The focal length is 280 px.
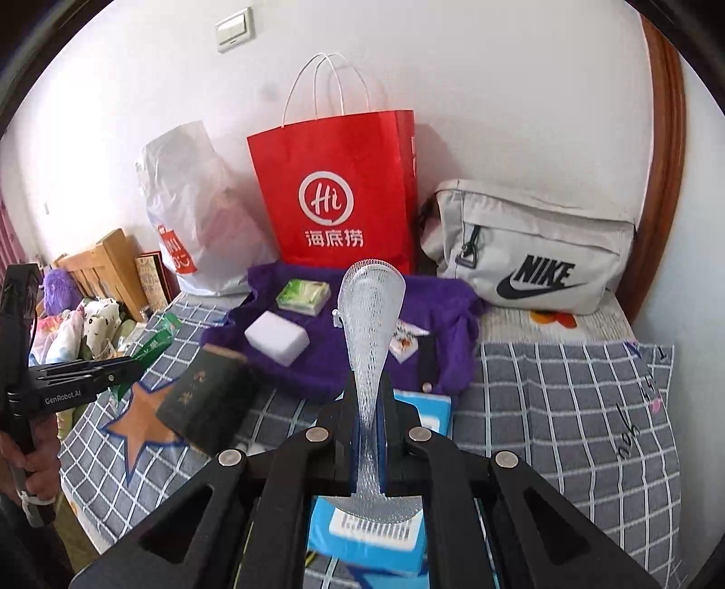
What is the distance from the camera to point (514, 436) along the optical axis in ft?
0.79

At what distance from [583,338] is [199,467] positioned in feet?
1.77

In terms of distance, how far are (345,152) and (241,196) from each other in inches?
12.45

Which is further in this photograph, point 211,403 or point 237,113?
point 237,113

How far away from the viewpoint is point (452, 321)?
0.35m

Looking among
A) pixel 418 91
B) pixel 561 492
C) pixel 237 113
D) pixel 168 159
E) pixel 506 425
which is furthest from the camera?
pixel 237 113

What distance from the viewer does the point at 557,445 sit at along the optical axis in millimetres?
220

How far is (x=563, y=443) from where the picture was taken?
220 millimetres

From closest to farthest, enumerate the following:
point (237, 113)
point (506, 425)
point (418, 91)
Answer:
point (506, 425) → point (418, 91) → point (237, 113)

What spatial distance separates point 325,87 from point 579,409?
0.60 metres

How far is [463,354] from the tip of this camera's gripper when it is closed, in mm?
203

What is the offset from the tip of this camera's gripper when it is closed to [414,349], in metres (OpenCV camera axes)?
(0.057, 0.015, 0.218)

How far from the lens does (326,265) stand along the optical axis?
45.6 cm

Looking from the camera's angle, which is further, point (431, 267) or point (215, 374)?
point (431, 267)

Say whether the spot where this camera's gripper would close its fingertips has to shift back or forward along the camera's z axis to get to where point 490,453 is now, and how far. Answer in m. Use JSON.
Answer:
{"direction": "forward", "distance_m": 0.104}

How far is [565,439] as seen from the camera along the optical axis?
0.733 feet

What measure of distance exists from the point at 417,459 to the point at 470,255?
352mm

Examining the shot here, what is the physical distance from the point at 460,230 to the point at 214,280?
0.42 m

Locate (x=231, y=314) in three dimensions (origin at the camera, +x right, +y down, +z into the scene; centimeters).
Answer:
(-20.5, 0.9, 38.2)

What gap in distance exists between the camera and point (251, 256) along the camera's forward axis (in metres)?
0.46

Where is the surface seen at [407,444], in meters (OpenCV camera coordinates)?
(0.011, 0.037, 0.070)

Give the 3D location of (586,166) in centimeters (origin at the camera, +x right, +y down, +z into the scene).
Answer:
(38.2, -24.9, 32.9)

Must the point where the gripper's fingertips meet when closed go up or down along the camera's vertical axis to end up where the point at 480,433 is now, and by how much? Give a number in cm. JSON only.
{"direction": "down", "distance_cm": 9.4}

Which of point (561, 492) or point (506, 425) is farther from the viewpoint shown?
point (506, 425)

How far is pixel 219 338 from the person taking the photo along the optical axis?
0.35m

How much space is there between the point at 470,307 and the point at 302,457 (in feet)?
1.06

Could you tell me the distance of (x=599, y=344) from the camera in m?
0.30
